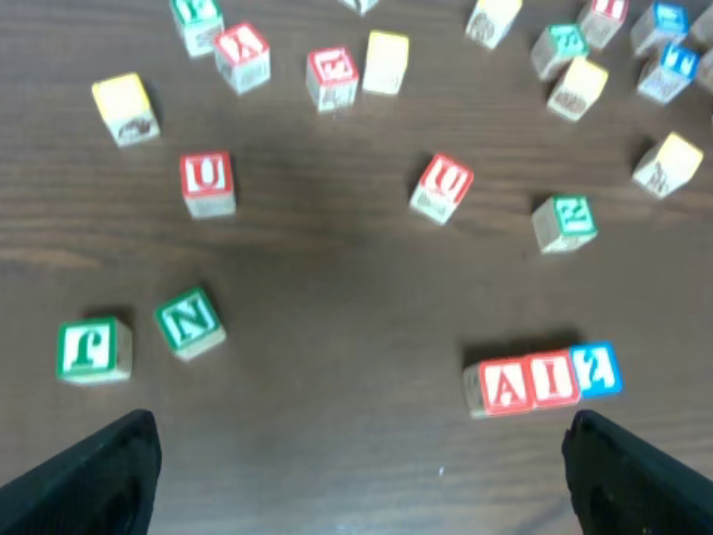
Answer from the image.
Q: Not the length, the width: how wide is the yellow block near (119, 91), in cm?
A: About 3.0 centimetres.
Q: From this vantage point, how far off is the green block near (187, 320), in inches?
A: About 10.8 inches.
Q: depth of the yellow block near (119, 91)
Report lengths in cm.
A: About 31.5 centimetres.
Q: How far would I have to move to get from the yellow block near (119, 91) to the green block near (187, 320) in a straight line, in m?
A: About 0.163 metres.
